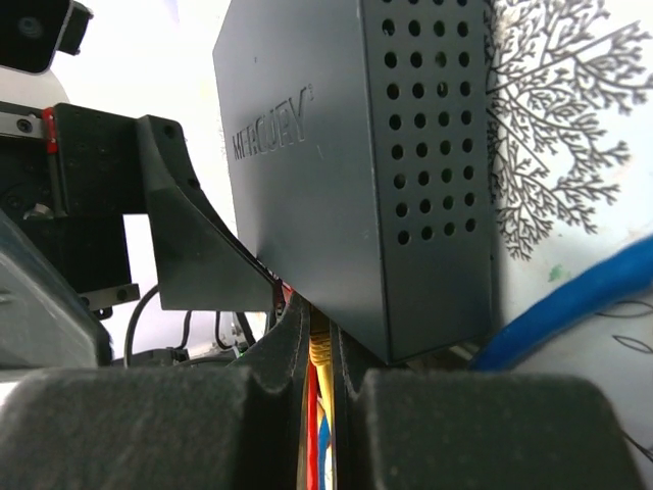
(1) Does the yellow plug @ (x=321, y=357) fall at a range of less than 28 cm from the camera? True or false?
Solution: true
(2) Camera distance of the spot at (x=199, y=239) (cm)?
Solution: Maybe 18.5 cm.
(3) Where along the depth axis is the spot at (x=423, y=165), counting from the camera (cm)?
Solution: About 7.3 cm.
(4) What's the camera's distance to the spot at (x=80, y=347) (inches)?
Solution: The spot at (x=80, y=347) sits about 4.0 in away.
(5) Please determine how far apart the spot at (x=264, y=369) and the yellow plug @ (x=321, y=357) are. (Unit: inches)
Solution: It's about 1.6 in.
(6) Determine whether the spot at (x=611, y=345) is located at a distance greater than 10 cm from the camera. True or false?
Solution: false
